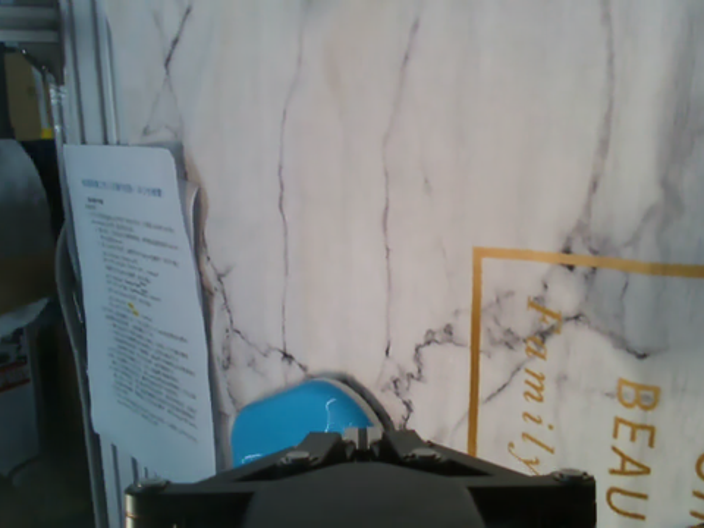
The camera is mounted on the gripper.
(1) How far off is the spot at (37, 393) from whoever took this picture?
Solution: ~2570 mm
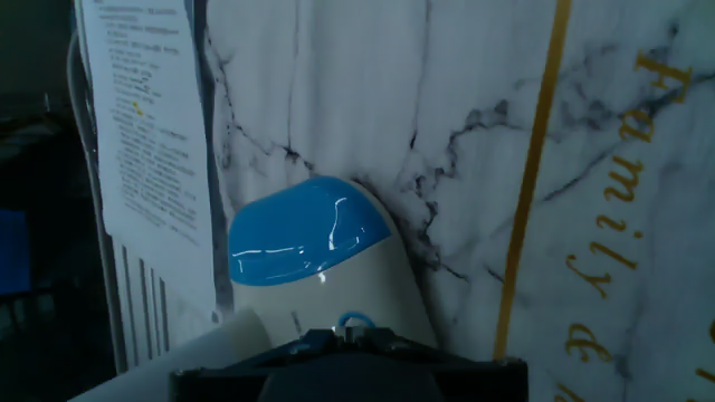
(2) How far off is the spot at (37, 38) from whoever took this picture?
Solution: ~1611 mm
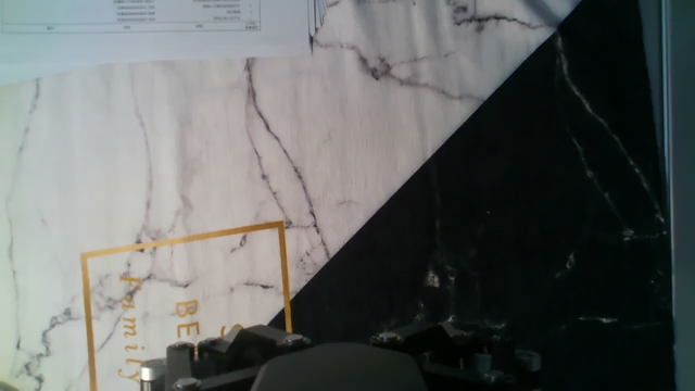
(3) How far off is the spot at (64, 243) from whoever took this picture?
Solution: ~421 mm
